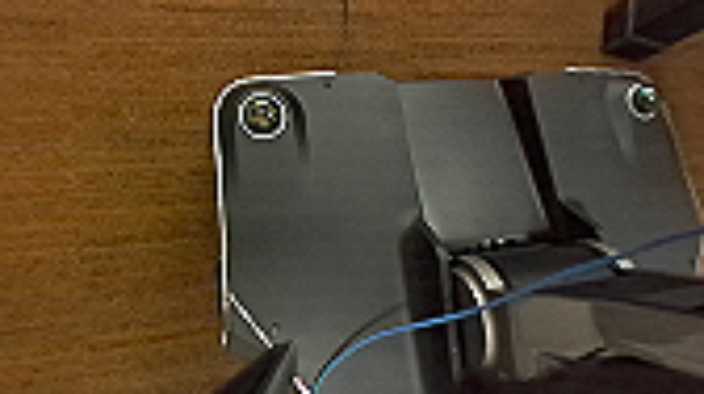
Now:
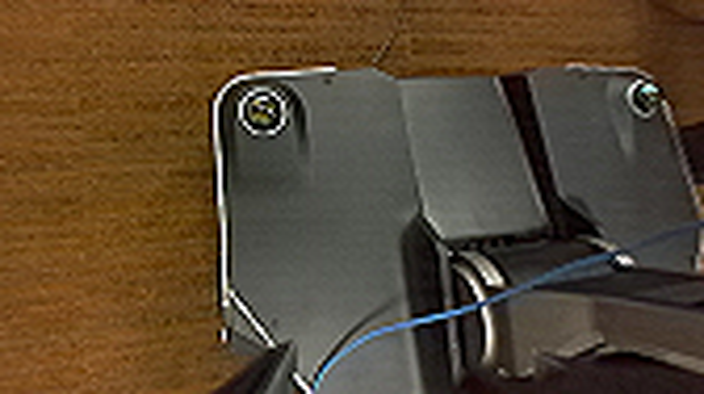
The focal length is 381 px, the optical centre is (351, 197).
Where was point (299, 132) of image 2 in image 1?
[299, 135]
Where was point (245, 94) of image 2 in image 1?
[245, 98]
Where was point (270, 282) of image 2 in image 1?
[270, 287]
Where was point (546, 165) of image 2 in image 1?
[546, 169]
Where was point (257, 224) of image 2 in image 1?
[257, 228]
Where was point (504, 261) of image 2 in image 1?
[504, 266]
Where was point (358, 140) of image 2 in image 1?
[358, 144]
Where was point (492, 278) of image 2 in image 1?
[492, 282]
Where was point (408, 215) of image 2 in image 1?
[408, 219]
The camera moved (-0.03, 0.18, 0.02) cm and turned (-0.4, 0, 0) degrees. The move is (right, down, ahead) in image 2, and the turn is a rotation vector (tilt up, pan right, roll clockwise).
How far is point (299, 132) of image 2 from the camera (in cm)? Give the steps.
Match in image 1: (299, 135)
Lens distortion: small
Without the rotation = (299, 135) rotated by (0.4, 0, 0) degrees = (299, 132)
Disparity in x = 299 - 299 = 0 px, too small to triangulate
Depth ~ 45.0 cm
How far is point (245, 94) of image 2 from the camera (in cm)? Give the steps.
Match in image 1: (245, 98)
Lens distortion: small
Without the rotation = (245, 98) rotated by (0.4, 0, 0) degrees = (245, 95)
Disparity in y = 95 - 94 = 1 px, too small to triangulate
Depth ~ 44.1 cm
